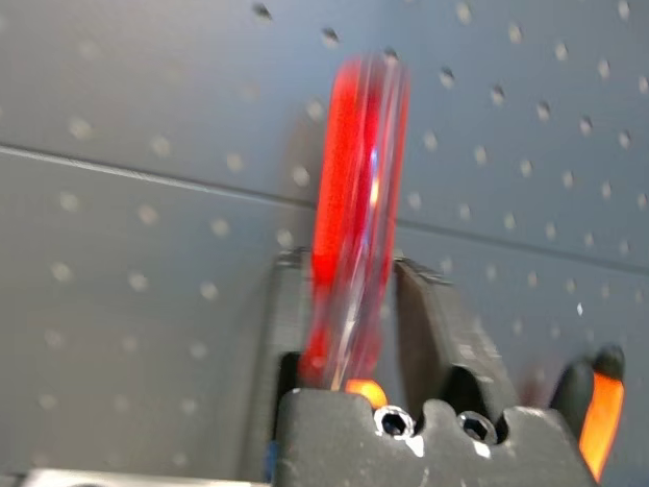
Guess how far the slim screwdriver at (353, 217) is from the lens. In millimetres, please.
About 115 millimetres.

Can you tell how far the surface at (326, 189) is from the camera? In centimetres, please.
11.7 centimetres or so.

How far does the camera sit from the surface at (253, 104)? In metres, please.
0.148 metres from the camera.

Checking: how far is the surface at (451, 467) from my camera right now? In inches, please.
It's about 2.1 inches away.

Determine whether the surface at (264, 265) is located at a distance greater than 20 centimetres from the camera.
No

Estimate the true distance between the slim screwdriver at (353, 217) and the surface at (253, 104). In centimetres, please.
roughly 6.3 centimetres

